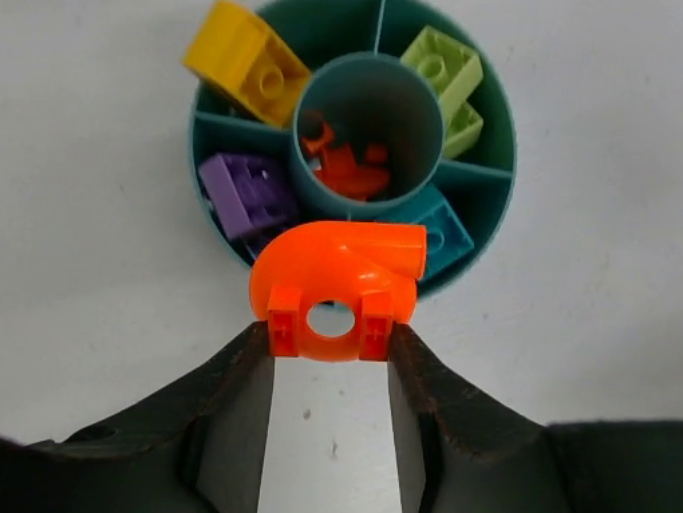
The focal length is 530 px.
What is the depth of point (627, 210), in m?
0.357
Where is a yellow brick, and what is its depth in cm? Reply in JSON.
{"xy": [248, 62], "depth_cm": 21.3}
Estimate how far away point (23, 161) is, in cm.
29.8
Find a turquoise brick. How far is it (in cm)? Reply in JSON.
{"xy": [449, 233], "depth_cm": 24.0}
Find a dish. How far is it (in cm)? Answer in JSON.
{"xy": [335, 28], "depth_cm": 26.1}
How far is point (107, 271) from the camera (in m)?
0.304
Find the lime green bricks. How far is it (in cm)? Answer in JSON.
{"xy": [442, 77], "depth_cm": 24.2}
